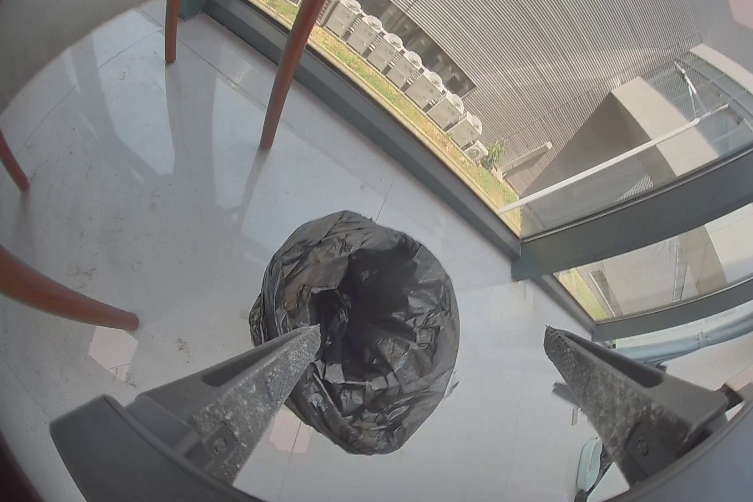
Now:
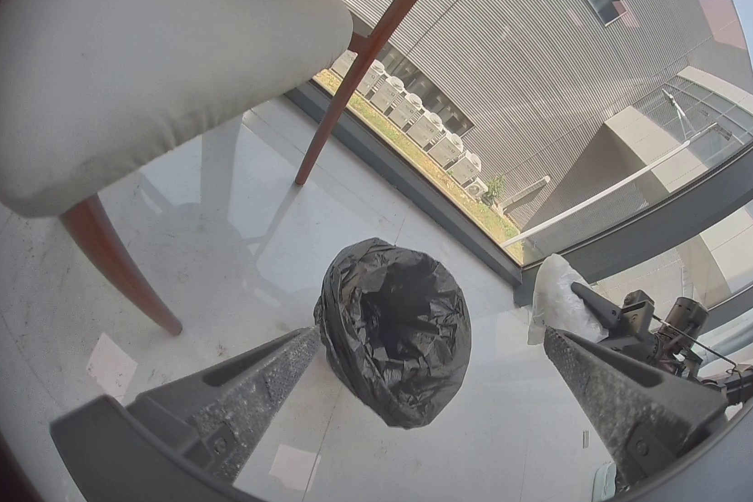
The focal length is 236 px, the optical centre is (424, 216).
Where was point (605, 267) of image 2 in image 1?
[605, 248]
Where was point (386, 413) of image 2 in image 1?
[345, 444]
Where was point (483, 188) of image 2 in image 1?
[483, 152]
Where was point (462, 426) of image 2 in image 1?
[449, 411]
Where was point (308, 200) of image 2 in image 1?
[276, 167]
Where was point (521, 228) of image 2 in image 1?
[520, 194]
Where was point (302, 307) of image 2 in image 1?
hidden
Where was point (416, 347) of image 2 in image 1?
[386, 358]
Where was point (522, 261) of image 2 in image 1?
[520, 231]
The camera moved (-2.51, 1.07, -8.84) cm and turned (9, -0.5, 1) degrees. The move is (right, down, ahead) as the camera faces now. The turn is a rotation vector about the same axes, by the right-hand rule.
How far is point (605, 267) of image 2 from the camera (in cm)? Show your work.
In image 1: (605, 248)
Lens distortion: too large to triangulate
Estimated depth: about 75.4 cm
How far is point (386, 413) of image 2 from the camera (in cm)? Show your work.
In image 1: (345, 444)
Lens distortion: too large to triangulate
Estimated depth: about 21.3 cm
